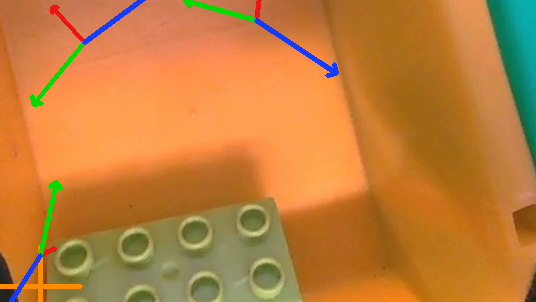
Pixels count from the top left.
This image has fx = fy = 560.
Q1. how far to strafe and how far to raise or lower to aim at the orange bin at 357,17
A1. Right 25 mm and up 20 mm.

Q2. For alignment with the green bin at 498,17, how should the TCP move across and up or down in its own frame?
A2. Right 45 mm and up 36 mm.

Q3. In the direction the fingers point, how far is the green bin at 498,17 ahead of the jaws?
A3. Approx. 33 mm.

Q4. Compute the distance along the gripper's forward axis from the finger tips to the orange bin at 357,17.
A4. Approx. 77 mm.

